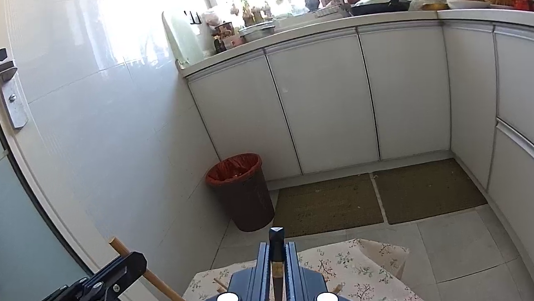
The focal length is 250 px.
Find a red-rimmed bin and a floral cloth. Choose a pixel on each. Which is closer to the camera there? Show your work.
Red-rimmed bin: at (237, 182), depth ≈ 101.8 cm
Floral cloth: at (362, 265), depth ≈ 53.1 cm
Compare the depths: 53.1 < 101.8
Closer to the camera: floral cloth
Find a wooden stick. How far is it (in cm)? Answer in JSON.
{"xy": [115, 243], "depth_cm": 16.0}
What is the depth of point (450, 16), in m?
0.63
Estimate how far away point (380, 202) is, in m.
1.07
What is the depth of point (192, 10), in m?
1.16
